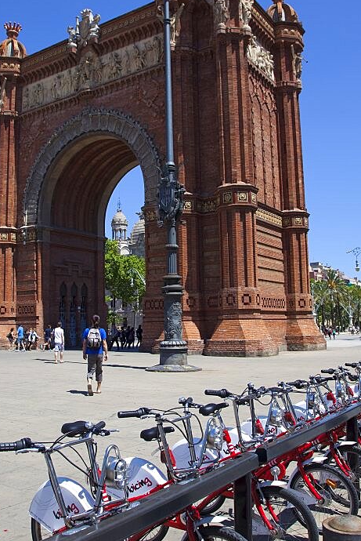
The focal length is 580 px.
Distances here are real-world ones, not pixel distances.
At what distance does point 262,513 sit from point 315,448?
4.98 feet

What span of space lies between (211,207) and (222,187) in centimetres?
146

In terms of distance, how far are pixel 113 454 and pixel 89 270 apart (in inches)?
1413

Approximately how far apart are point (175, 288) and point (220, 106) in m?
10.6

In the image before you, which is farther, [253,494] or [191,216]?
[191,216]

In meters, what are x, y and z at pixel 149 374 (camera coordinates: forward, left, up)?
(17.95, 0.94, -3.18)

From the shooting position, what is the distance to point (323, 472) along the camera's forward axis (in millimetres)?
5149

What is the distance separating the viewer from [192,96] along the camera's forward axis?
91.1 feet

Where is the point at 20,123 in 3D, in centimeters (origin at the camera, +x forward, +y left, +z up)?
(3602, 1002, 921)

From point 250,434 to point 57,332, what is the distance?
61.6 ft

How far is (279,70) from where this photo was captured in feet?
108

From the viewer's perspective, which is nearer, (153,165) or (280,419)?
(280,419)

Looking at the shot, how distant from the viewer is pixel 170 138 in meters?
19.8

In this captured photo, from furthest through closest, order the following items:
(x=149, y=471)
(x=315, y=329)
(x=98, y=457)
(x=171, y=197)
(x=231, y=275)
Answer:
(x=315, y=329) → (x=231, y=275) → (x=171, y=197) → (x=98, y=457) → (x=149, y=471)

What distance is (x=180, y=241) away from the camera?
1057 inches

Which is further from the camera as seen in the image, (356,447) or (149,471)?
(356,447)

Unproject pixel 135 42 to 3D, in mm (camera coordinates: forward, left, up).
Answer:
(30806, 2430, 12170)

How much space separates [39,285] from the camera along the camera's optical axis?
34.1 m

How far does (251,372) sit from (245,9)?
18.3m

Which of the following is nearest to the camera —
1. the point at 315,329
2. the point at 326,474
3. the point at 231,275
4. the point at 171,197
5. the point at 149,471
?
the point at 149,471

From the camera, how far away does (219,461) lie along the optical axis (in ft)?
14.5

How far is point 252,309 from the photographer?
25.5 m

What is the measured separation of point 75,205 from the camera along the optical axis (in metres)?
37.6
